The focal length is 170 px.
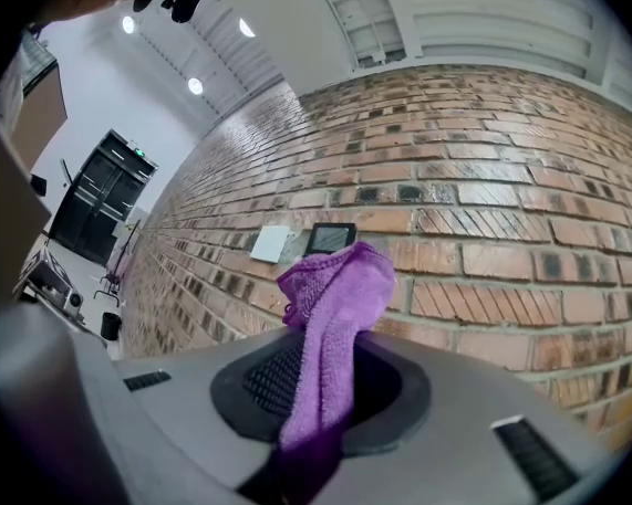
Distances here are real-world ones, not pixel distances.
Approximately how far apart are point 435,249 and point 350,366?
223 millimetres

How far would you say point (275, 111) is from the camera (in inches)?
39.44

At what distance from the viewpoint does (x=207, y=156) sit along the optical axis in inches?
61.00

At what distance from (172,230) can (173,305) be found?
2.443ft

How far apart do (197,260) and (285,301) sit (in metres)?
0.478

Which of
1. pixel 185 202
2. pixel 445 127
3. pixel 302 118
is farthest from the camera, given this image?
pixel 185 202

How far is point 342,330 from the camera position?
0.279ft

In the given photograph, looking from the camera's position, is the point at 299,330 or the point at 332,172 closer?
the point at 299,330

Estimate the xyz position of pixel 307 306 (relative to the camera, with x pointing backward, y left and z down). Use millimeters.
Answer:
(-101, 6, 33)

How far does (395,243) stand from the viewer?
252 millimetres

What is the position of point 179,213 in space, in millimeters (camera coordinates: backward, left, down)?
(-1066, 1044, -283)

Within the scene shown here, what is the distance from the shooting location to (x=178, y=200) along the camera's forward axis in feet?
4.442

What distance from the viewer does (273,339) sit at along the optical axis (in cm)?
7.9

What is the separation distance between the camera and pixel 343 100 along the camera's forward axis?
569mm

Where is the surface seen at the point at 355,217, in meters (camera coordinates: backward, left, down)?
(-0.309, -0.076, -0.068)

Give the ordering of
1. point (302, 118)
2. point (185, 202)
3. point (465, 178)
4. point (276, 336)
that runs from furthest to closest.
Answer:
point (185, 202)
point (302, 118)
point (465, 178)
point (276, 336)

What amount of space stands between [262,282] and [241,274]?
85mm

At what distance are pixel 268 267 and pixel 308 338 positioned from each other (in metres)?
0.296

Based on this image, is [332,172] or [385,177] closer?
[385,177]

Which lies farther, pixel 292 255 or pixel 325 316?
pixel 292 255

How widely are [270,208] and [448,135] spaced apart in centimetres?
49.6

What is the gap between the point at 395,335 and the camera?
0.202m

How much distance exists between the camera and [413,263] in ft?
0.742
